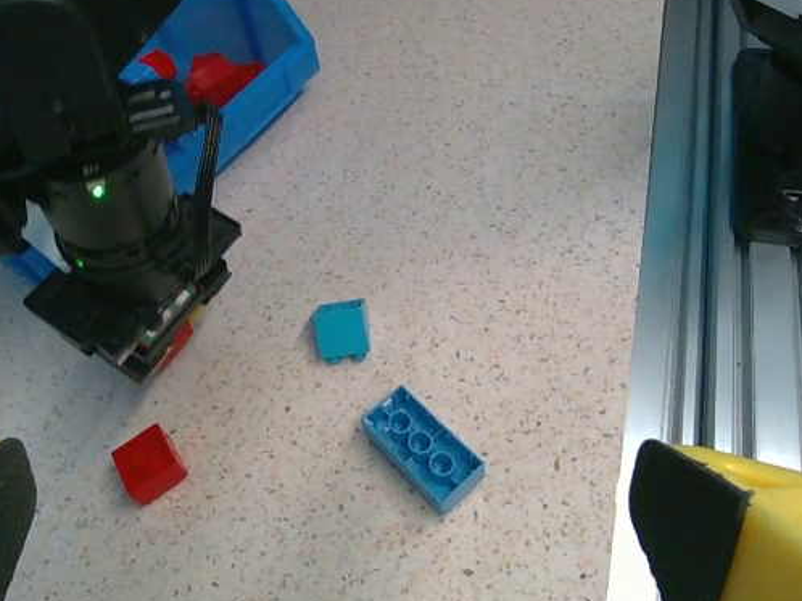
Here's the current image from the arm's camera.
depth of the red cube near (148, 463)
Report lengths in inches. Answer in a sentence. The range from the camera to the red cube near (148, 463) is 14.1in.
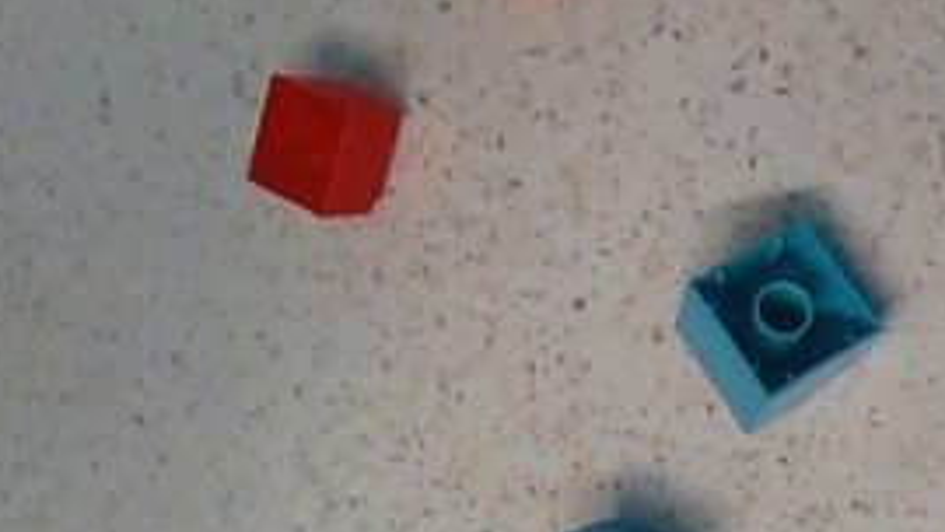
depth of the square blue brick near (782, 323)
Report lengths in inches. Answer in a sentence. The range from the camera to the square blue brick near (782, 323) is 12.2in.
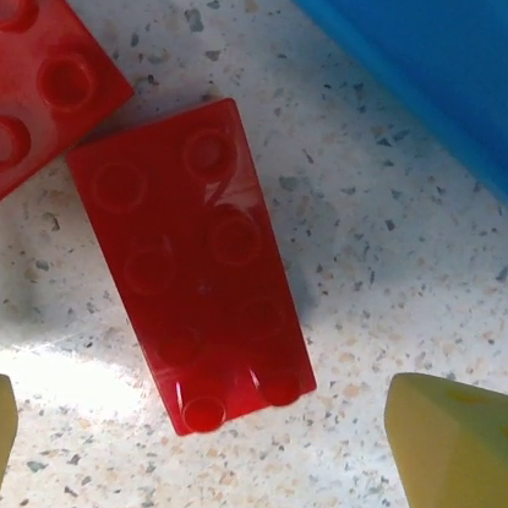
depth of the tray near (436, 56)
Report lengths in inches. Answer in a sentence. The range from the camera to the tray near (436, 56) is 2.6in.
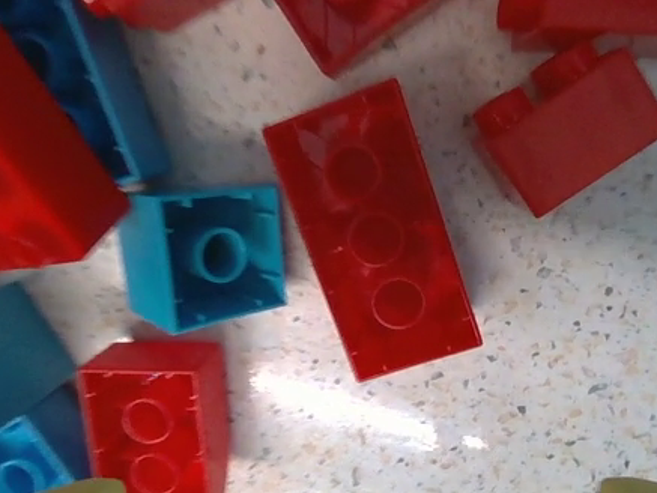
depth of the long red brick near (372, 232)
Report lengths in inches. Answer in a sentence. The range from the camera to the long red brick near (372, 232) is 5.3in.
